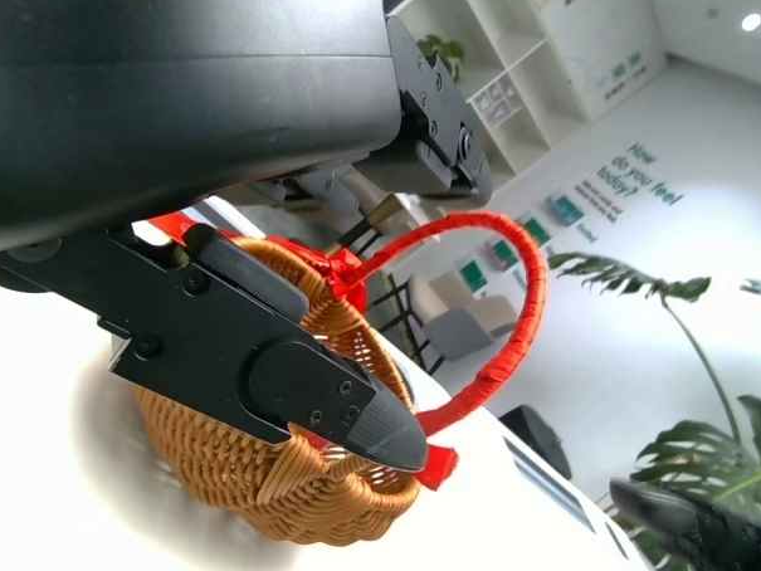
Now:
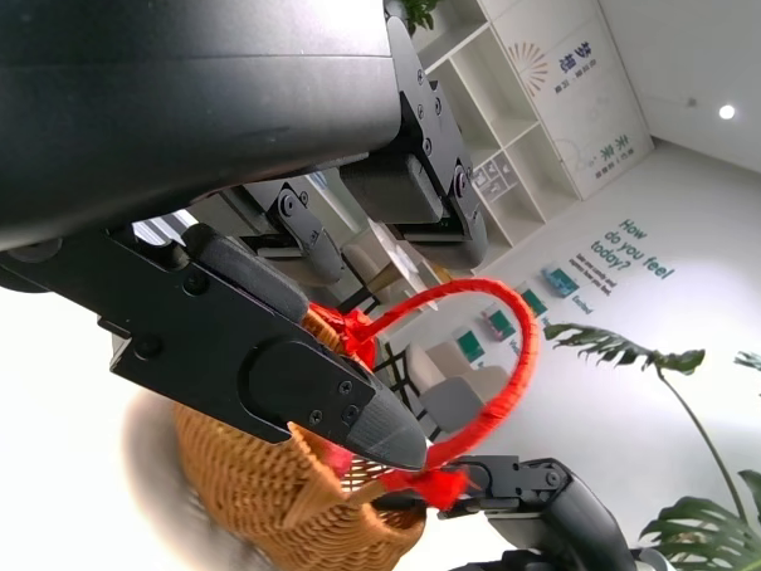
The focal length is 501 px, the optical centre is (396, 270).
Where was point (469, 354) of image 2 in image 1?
[472, 284]
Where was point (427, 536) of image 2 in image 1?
hidden
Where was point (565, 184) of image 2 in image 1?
[572, 107]
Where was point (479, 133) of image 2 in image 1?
[482, 53]
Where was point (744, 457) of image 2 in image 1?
[743, 382]
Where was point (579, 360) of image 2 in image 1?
[582, 289]
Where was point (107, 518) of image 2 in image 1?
[57, 499]
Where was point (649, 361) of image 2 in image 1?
[654, 289]
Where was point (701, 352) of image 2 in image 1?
[706, 280]
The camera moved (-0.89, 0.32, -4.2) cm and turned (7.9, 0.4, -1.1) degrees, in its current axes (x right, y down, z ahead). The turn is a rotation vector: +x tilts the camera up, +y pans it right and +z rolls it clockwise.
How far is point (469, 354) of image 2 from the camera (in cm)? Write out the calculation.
Same point in image 1: (472, 284)
Lens distortion: small
With the camera's turn undone = (472, 284) rotated by (-7.9, -0.4, 1.1) degrees = (468, 355)
Shift in x = 468 - 469 = -1 px, too small to triangulate
Depth: about 369.3 cm
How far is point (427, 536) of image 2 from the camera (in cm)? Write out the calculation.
Same point in image 1: hidden, so can't triangulate
Depth: about 52.1 cm
